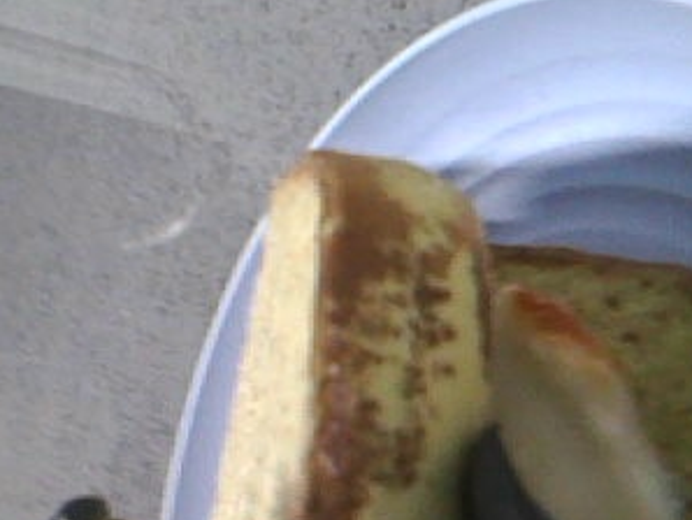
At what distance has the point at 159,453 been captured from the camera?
0.388 meters

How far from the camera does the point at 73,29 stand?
58.1cm

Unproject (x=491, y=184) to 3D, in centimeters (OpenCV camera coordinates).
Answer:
(3.1, -1.6, 24.5)

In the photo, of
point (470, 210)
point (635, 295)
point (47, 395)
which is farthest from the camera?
point (47, 395)

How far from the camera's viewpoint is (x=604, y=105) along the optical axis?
0.210 meters

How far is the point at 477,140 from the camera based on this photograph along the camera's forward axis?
242 mm

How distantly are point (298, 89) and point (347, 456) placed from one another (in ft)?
0.839

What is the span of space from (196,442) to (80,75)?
0.306 meters

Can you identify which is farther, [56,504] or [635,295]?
[56,504]

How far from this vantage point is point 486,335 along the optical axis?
119 mm

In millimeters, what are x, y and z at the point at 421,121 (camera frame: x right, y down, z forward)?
(16, -30, 248)

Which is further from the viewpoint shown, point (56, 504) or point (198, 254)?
point (56, 504)

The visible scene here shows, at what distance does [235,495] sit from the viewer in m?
0.128

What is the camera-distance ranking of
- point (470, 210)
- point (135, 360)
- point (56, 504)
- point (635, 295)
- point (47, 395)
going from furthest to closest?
point (47, 395), point (56, 504), point (135, 360), point (635, 295), point (470, 210)

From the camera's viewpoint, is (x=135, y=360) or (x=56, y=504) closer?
(x=135, y=360)

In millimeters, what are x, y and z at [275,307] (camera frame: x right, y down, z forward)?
(-8, 5, 128)

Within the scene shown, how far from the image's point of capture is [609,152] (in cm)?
21.6

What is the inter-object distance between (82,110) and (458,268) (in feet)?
1.475

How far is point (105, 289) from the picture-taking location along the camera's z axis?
1.526ft

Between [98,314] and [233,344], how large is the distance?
0.615 feet

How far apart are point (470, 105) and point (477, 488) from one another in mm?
139

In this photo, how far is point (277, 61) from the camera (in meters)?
0.370

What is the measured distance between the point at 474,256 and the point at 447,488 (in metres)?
0.025
